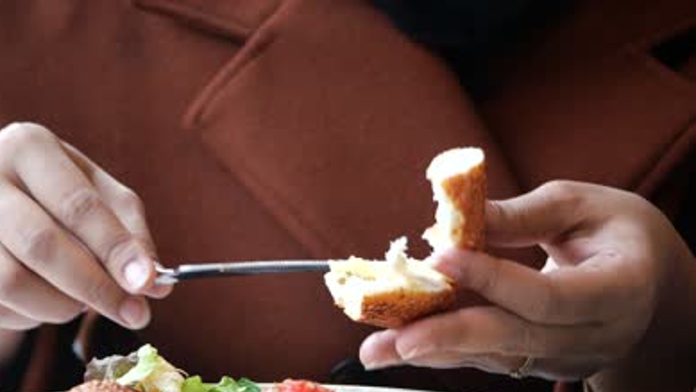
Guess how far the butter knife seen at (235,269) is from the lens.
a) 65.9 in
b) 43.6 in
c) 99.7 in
b) 43.6 in
